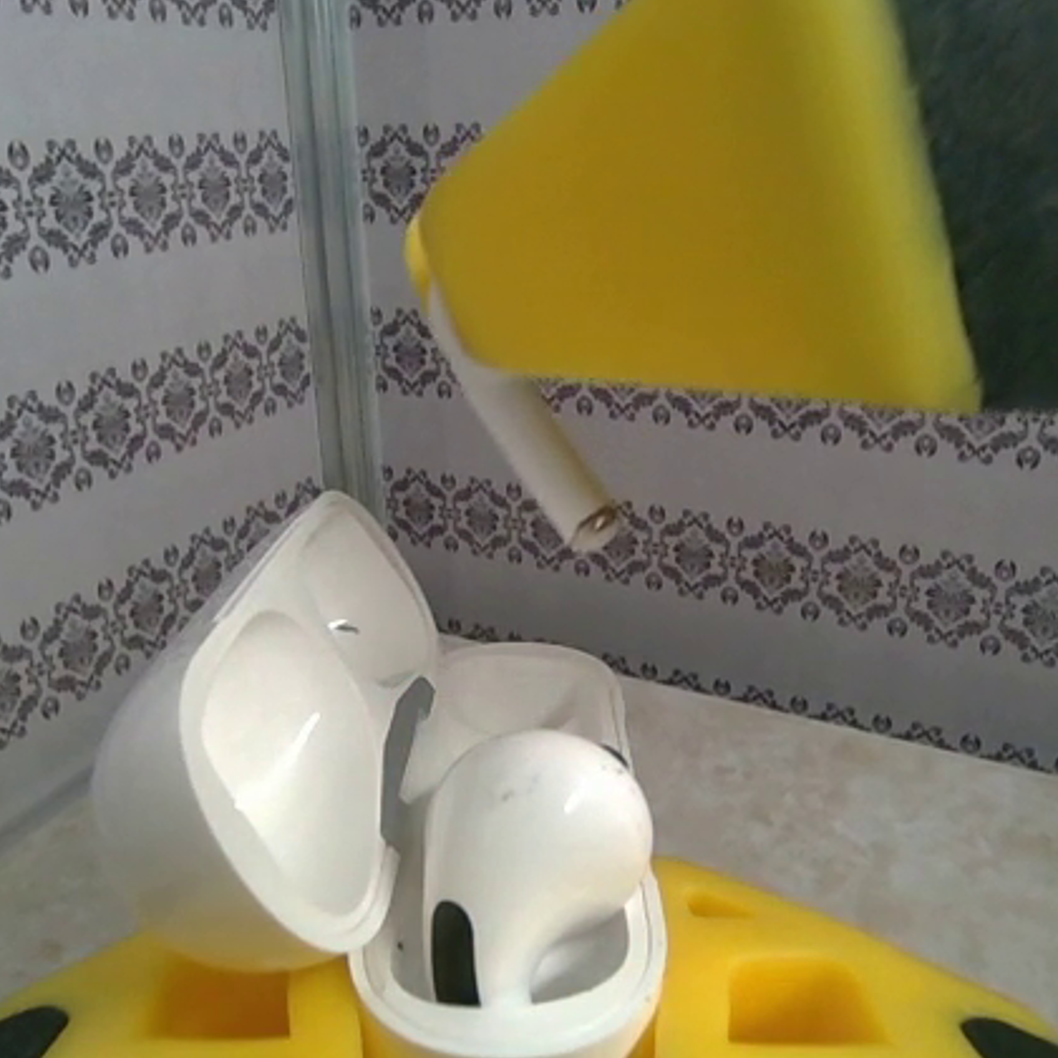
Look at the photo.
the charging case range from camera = 7.7 centimeters.
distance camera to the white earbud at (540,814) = 7.5 centimeters.
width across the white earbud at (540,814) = 1.7 centimeters.
